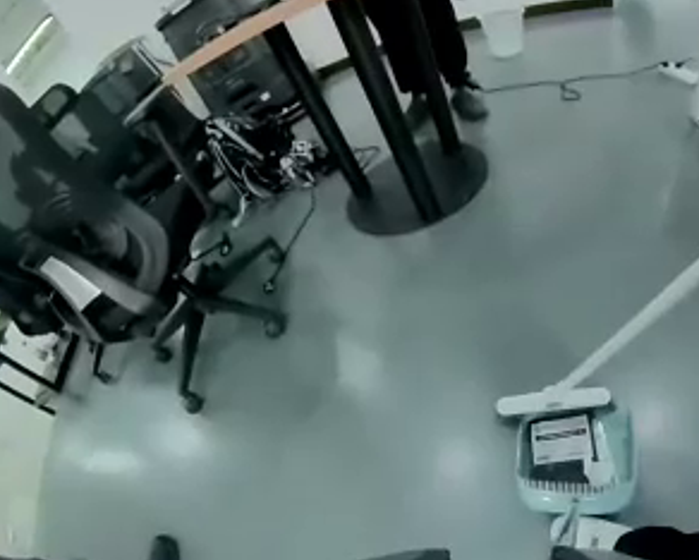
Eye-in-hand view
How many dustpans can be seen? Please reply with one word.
One
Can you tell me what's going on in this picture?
Litter is being swept into a pale blue-green dustpan with a white broom on a shiny office floor, while someone in dark trousers stands by a table near some black chairs.
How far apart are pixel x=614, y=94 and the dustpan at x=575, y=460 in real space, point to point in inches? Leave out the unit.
65.8
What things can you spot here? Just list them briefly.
Office chairs, table, cables, broom, dustpan, person's legs
